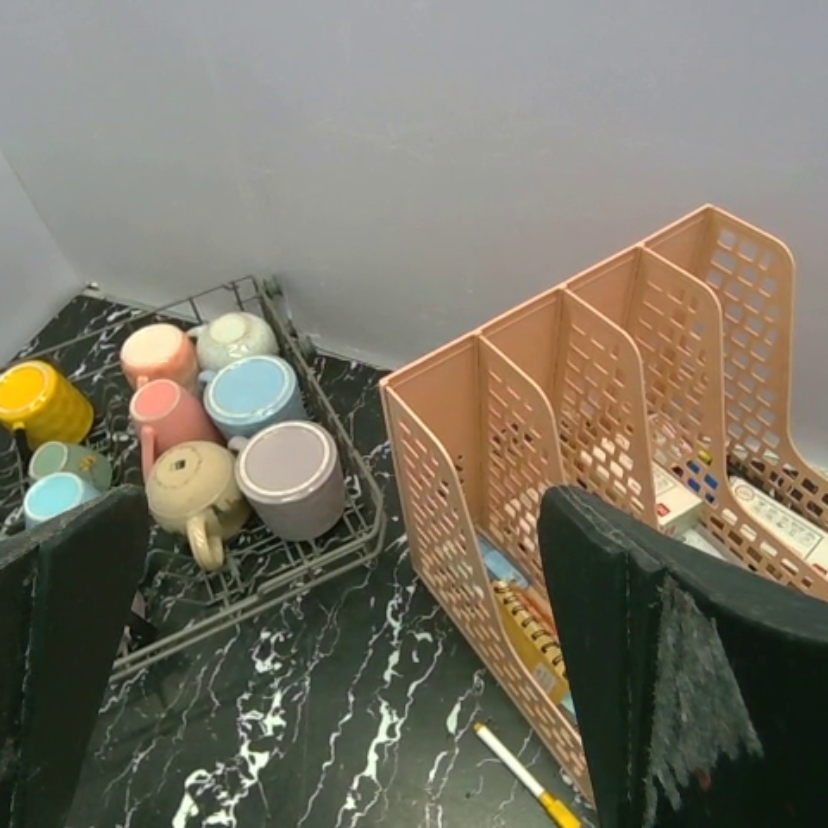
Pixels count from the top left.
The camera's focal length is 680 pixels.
Q1. answer left or right: which way must the sky-blue cup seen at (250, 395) move to be horizontally centred in the image?
A1. right

Q2. Does the sky-blue cup come in wider than 20 centimetres?
A2. No.

